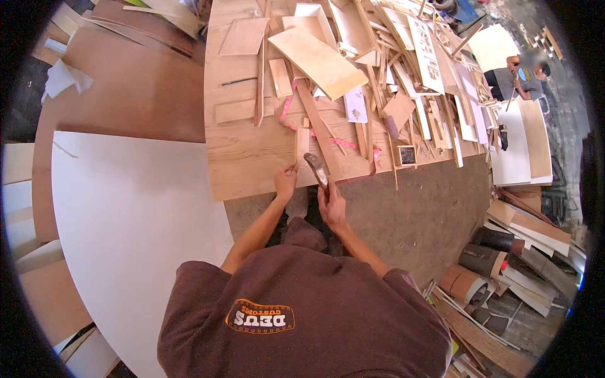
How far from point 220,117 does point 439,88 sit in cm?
98.8

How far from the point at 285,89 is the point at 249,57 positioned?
0.724 ft

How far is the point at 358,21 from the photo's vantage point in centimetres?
66.5

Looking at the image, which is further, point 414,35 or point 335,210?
point 414,35

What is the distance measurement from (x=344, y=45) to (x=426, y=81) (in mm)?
404

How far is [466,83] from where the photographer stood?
2.403ft

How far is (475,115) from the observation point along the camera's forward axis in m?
0.727

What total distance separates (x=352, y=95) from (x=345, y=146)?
0.223 m

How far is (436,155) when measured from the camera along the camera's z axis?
84.0cm

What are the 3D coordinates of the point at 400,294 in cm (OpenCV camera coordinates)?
(19.5, 21.9, 29.1)

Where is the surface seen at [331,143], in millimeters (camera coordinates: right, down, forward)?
(122, -147, 734)

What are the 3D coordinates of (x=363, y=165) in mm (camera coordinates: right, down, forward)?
(262, -68, 770)

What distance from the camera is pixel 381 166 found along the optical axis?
788 millimetres

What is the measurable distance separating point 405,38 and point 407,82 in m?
0.243

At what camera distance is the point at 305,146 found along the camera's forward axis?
659 mm

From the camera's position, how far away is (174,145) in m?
1.016

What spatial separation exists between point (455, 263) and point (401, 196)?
4.304ft

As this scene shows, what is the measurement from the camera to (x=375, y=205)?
64.91 inches

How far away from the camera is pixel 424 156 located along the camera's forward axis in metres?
0.822
